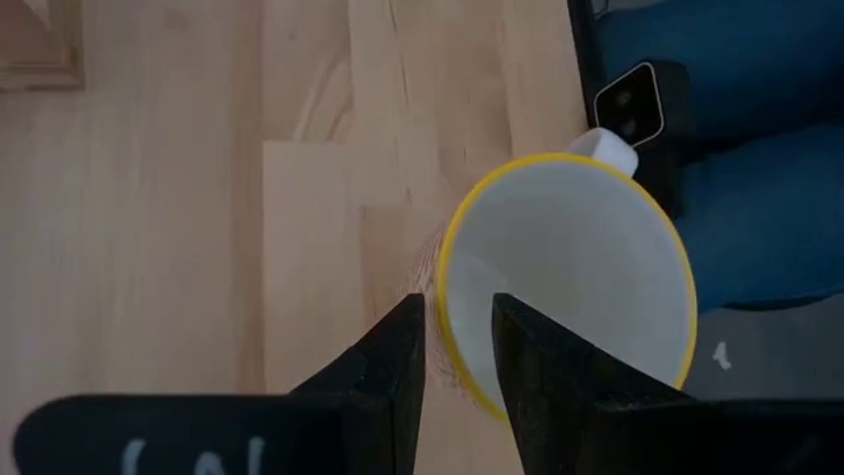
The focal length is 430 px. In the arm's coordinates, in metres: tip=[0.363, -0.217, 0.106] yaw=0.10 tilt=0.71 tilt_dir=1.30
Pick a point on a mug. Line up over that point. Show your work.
Mug: at (549, 218)
Where the gripper would land: (380, 346)
Gap right in the picture: about 0.036 m
Gap up in the picture: about 0.035 m
Picture right, in the arm's axes = (cos(yaw), sin(yaw)) = (cos(0.10), sin(0.10)) = (0.995, 0.100)
Picture up, in the arm's axes = (-sin(yaw), cos(yaw)) = (-0.100, 0.995)
Move = gap right * picture right + gap up * picture up = 0.036 * (0.995, 0.100) + 0.035 * (-0.100, 0.995) = (0.032, 0.038) m
Goal = tip + move = (0.363, -0.217) + (0.032, 0.038) = (0.395, -0.179) m
Length of the move = sqrt(0.032^2 + 0.038^2) = 0.050 m
Already lined up (within 0.02 m)? 0.050 >= 0.02, so no
